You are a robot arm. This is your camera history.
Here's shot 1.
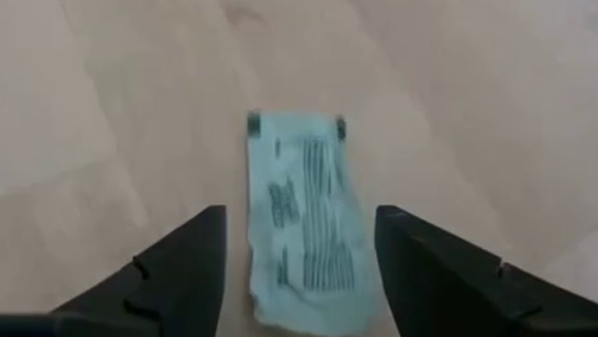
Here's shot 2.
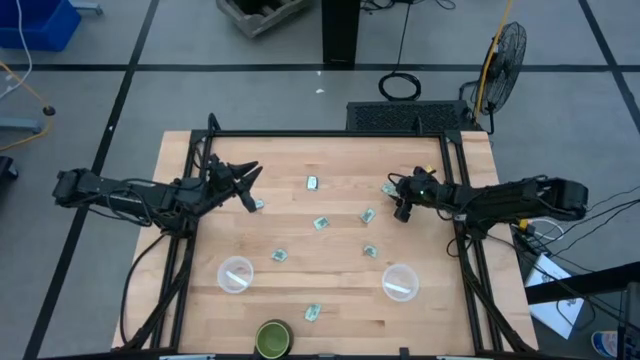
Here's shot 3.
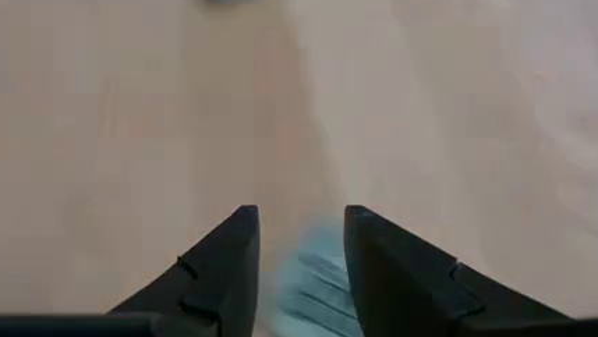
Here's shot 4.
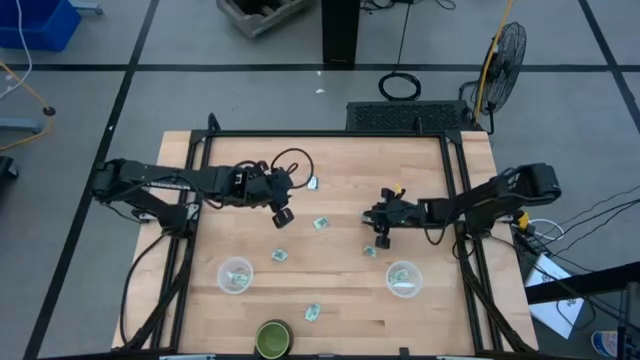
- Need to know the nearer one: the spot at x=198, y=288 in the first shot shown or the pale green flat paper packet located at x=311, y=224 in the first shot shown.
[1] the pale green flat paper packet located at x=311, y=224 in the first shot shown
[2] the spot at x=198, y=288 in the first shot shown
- [2] the spot at x=198, y=288 in the first shot shown
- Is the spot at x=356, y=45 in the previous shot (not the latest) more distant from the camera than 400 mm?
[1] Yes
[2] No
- [2] No
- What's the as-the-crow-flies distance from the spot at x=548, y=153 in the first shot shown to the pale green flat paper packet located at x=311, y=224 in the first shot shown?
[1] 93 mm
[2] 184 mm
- [1] 93 mm
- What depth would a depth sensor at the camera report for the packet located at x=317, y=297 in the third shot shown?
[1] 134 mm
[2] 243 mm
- [1] 134 mm
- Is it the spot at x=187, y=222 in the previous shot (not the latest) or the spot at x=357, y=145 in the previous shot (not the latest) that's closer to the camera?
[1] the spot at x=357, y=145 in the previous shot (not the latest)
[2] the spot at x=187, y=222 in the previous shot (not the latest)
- [2] the spot at x=187, y=222 in the previous shot (not the latest)
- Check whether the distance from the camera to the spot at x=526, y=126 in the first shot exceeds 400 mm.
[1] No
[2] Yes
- [1] No
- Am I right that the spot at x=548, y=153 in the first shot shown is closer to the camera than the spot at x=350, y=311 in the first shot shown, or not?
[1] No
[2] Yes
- [1] No
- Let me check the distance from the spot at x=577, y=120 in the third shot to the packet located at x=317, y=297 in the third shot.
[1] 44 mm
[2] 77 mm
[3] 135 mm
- [3] 135 mm
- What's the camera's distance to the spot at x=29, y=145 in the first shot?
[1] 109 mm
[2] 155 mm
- [1] 109 mm
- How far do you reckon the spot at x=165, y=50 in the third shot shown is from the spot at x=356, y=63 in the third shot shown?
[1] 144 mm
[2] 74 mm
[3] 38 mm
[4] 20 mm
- [2] 74 mm
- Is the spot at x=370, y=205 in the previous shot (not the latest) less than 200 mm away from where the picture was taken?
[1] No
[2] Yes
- [2] Yes
